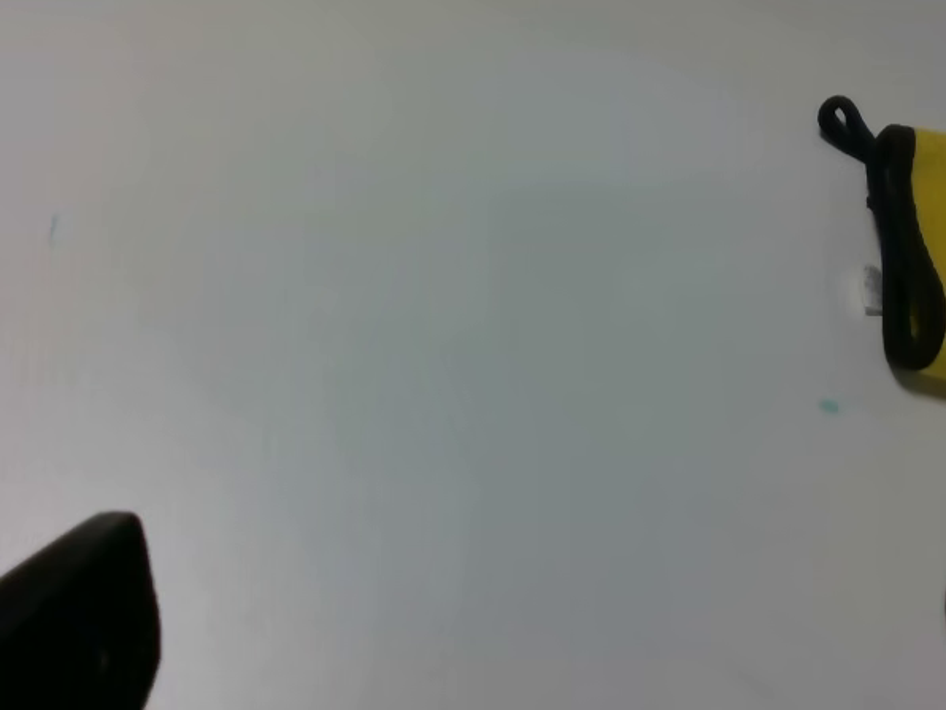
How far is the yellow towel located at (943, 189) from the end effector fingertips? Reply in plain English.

The gap between the jaw tips and the yellow towel located at (943, 189) is about 39.1cm.

